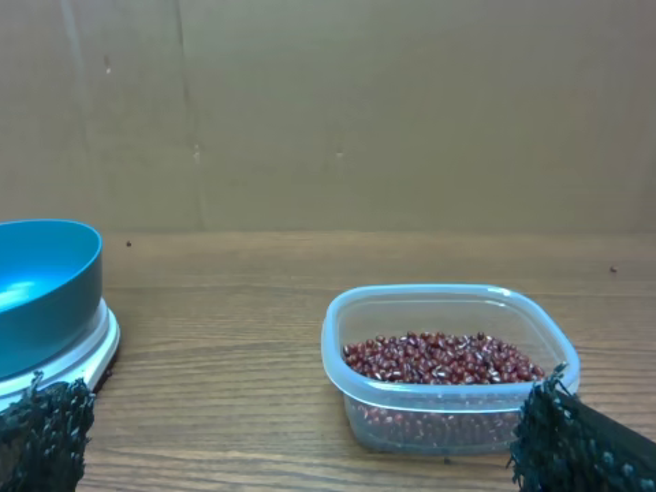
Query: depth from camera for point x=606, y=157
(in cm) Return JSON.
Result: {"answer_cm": 59}
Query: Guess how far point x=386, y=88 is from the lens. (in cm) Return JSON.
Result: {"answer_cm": 55}
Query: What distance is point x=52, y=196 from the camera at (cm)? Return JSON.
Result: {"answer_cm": 61}
